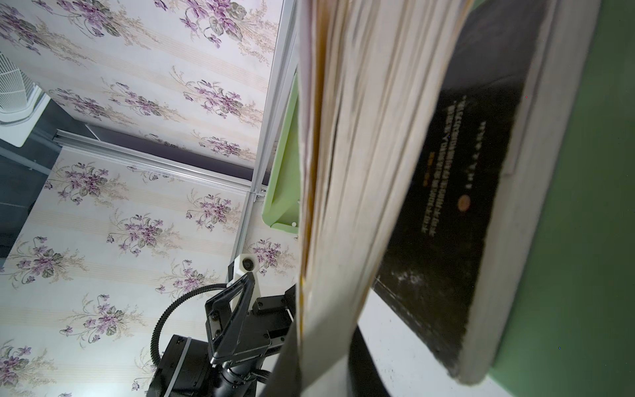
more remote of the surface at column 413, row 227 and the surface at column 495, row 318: The surface at column 413, row 227.
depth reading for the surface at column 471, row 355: 3.2 inches.
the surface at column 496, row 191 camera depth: 3.1 inches.
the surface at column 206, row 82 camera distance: 17.7 inches.
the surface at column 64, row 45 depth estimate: 16.6 inches.
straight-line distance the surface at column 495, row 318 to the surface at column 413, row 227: 1.8 inches.
